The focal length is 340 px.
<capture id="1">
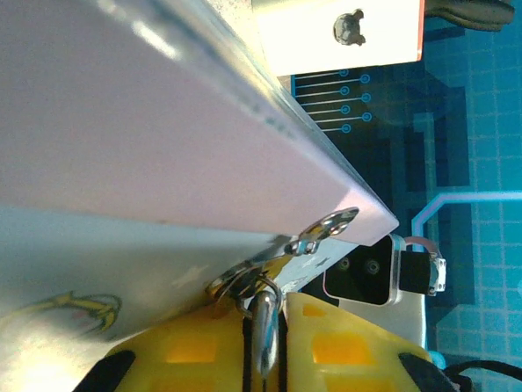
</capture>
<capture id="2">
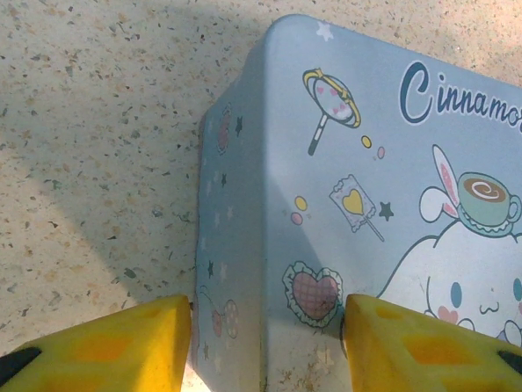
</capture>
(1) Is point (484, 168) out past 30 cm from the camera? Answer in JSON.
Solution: {"value": false}
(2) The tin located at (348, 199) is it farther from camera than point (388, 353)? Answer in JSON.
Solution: {"value": true}
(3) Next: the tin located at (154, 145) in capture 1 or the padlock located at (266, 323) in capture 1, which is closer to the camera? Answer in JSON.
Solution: {"value": "tin"}
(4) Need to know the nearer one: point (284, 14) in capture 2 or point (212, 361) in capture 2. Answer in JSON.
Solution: {"value": "point (212, 361) in capture 2"}
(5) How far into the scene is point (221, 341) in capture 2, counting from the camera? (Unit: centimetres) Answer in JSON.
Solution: {"value_cm": 11.2}
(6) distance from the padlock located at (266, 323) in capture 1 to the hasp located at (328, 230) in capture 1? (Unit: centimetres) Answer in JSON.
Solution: {"value_cm": 3.6}
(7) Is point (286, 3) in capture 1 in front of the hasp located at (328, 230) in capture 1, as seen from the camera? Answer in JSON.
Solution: {"value": false}
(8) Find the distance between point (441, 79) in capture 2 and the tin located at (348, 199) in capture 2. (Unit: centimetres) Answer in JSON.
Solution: {"value_cm": 6.3}
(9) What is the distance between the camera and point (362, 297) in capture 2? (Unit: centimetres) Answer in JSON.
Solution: {"value_cm": 8.7}
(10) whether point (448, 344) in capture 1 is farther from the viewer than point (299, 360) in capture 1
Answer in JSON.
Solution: {"value": true}
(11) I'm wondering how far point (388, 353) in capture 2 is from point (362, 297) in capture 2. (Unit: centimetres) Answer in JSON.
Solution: {"value_cm": 2.5}
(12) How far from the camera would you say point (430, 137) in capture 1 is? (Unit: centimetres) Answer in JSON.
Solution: {"value_cm": 60.7}
